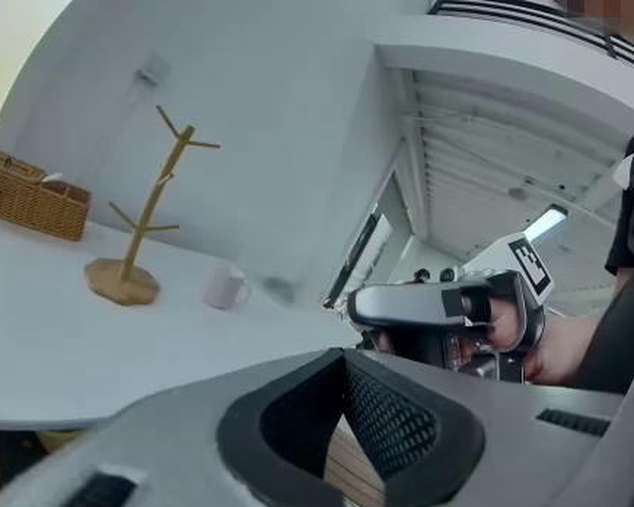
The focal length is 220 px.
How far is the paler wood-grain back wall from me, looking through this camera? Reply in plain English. I can't tell, because I don't see any paler wood-grain back wall.
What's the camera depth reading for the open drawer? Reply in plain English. I don't see any open drawer in this image.
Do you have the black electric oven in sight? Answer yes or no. No
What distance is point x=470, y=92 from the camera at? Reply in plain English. About 4.2 ft from the camera.
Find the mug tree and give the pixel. x=139, y=228
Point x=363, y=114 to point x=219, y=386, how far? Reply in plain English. Around 5.8 ft.
